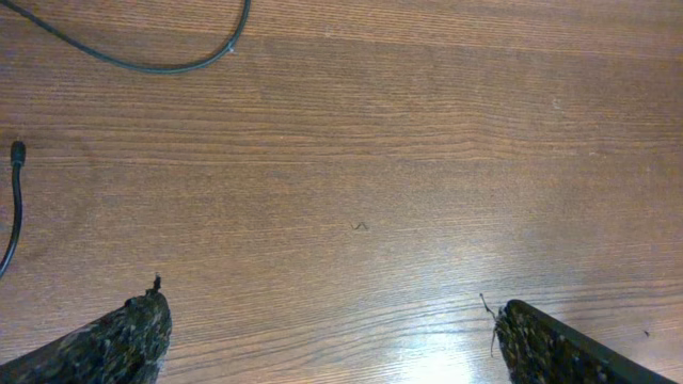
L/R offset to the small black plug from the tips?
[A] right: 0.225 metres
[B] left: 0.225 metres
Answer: B
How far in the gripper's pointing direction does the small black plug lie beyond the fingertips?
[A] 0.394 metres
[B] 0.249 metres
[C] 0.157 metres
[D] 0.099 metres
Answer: C
